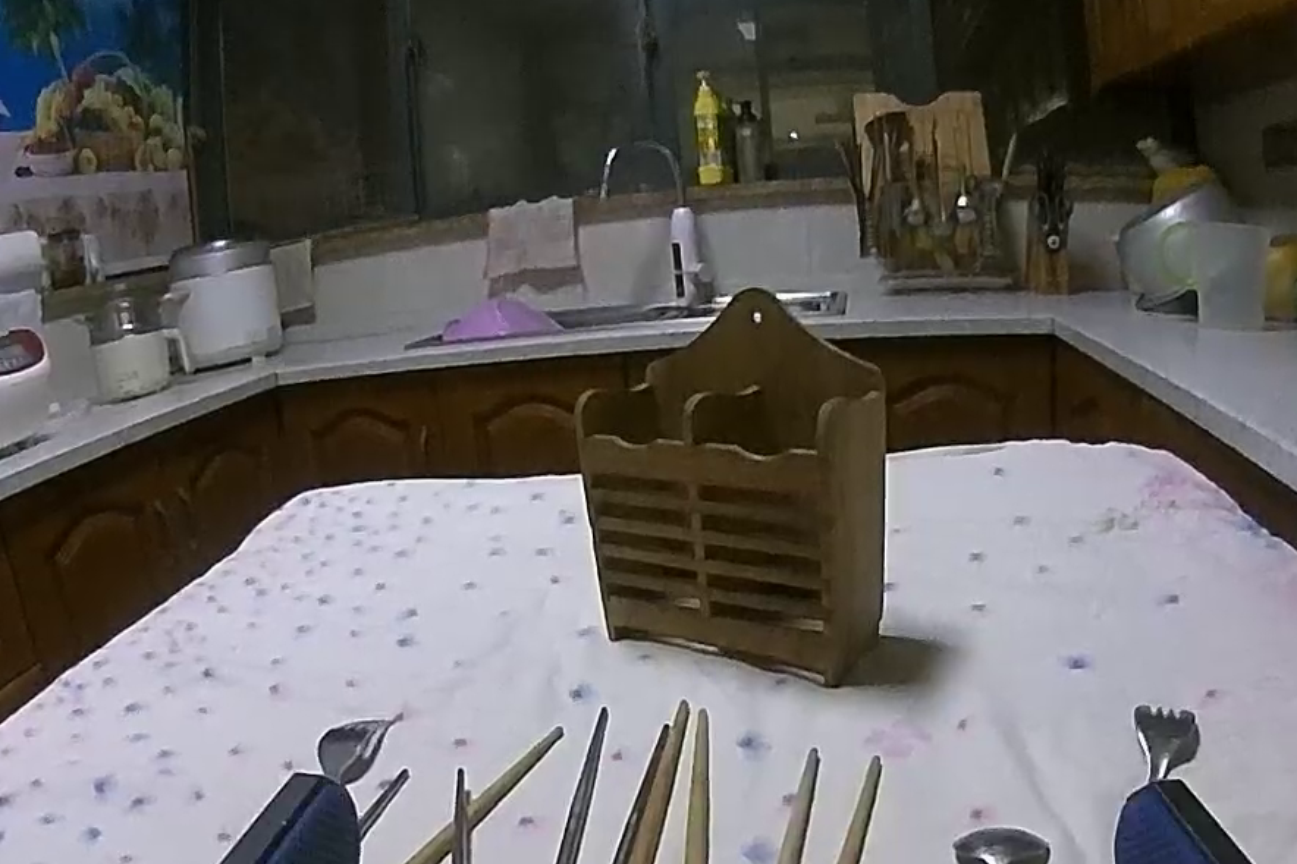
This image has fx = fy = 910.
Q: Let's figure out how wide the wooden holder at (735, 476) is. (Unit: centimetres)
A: 15.7
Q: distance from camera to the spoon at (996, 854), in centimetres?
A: 29.8
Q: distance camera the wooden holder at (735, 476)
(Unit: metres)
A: 0.427
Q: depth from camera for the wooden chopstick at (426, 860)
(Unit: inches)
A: 12.6
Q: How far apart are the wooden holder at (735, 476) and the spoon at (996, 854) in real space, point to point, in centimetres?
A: 21.2
